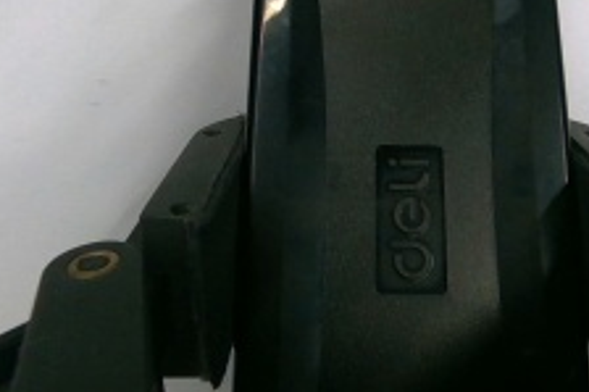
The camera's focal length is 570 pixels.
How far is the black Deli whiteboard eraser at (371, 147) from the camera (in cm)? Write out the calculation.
True size ≈ 4.4 cm
Edges: (251, 147), (564, 147)
Apparent size = 564 - 251 = 313 px
Distance from the camera = focal length × true size / apparent size = 570 × 4.4 / 313 = 8.0 cm
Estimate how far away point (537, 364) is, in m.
0.072
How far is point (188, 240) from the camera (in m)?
0.064
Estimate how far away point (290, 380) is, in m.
0.072
